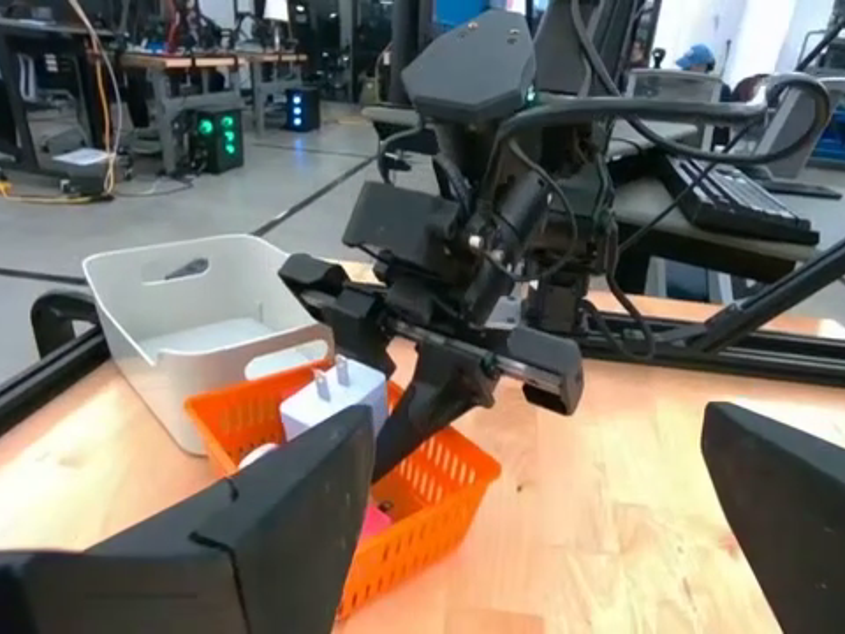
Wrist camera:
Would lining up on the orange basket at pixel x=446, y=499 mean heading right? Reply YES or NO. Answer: NO
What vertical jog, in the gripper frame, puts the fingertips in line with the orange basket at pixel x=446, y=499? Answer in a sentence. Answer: For the arm to point straight at the orange basket at pixel x=446, y=499, its up/down shift in the gripper's own frame is 4.7 inches down.
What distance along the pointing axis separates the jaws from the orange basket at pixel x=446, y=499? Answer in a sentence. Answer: The gripper's remaining advance to be level with the orange basket at pixel x=446, y=499 is 5.3 inches.
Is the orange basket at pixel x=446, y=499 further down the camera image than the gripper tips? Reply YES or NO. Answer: YES.
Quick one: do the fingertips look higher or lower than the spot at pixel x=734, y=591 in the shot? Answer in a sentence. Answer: In the shot, the fingertips appear higher than the spot at pixel x=734, y=591.
